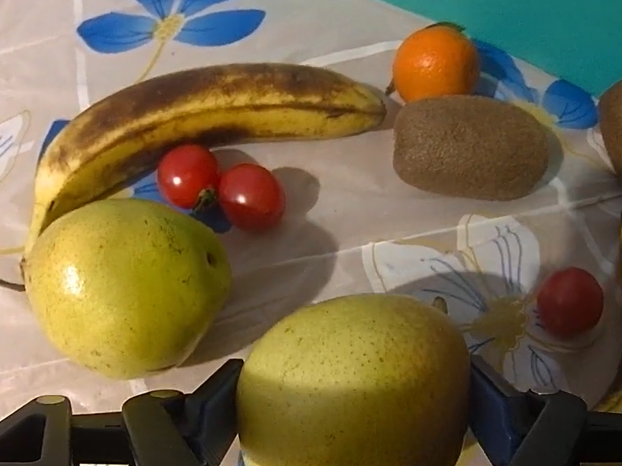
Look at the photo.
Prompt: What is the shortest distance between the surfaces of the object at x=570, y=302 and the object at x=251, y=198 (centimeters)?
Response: 10

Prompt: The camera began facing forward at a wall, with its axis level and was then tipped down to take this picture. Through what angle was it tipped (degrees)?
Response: 62

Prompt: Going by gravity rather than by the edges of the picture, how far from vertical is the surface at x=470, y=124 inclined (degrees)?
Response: 79

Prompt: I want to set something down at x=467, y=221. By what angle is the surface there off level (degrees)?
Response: 0

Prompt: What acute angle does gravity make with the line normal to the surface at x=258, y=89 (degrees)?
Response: 13

